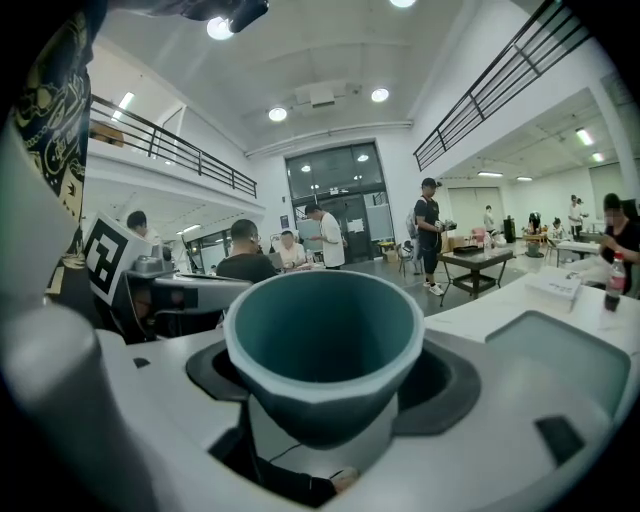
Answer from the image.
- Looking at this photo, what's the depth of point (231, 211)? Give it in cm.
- 415.0 cm.
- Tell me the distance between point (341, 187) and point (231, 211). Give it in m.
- 3.848 m.
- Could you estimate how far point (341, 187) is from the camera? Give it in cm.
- 530.1 cm.
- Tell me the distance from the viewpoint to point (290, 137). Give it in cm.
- 472.5 cm.
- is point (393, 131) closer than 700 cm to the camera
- Yes.
